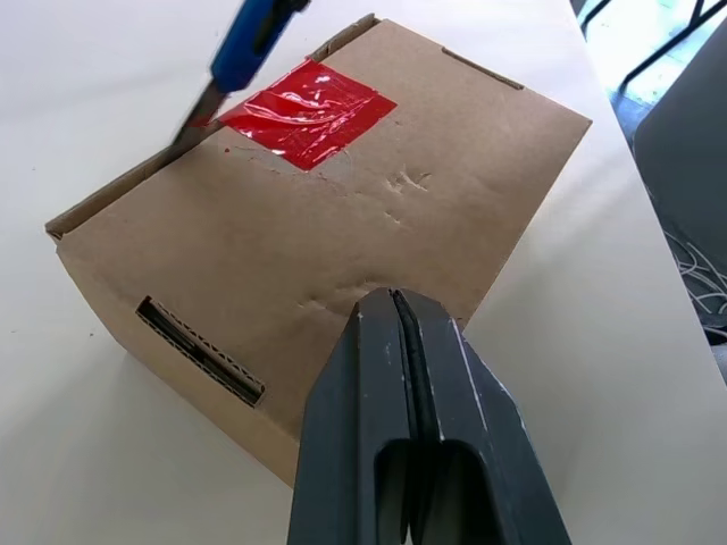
The distance between the lens and the spot at pixel column 308, row 167 is 13.0 cm.
Judging by eye, the spot at pixel column 495, row 195 is 13.2 cm from the camera.
The spot at pixel column 304, row 330 has a depth from the camera of 10.0 cm.
In terms of distance to the camera, between the spot at pixel column 476, row 377 and the spot at pixel column 257, row 94 the larger belongs to the spot at pixel column 257, row 94.
Measured in 3D, the distance from the spot at pixel column 408, row 360 to the spot at pixel column 350, row 120 is 9.9 cm.
The distance between the camera and the spot at pixel column 350, row 120 comes out to 14.5 cm.
The camera sees the spot at pixel column 408, row 360 at a depth of 6.9 cm.
The Euclidean distance from the spot at pixel column 476, row 377 to the spot at pixel column 304, row 330 measures 4.5 cm.
